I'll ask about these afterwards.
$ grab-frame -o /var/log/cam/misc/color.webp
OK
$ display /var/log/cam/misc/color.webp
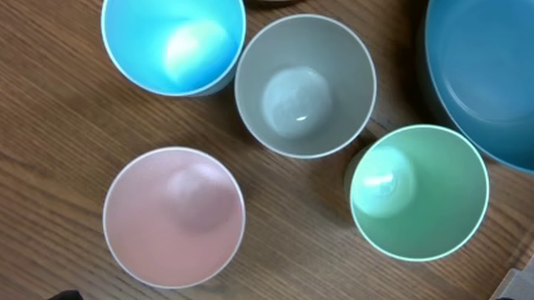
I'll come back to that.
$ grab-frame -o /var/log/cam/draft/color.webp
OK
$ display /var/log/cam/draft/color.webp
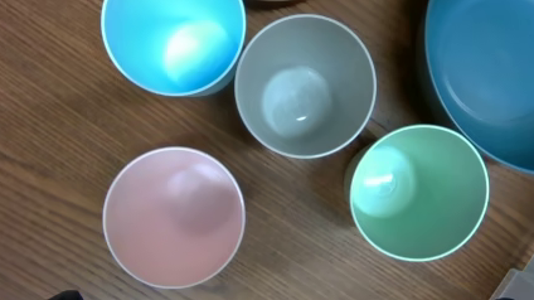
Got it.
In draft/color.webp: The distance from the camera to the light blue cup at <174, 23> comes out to 29 cm.
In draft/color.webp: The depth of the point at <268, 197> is 31 cm.
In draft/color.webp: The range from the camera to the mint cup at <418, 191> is 30 cm.
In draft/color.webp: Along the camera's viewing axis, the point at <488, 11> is 30 cm out.
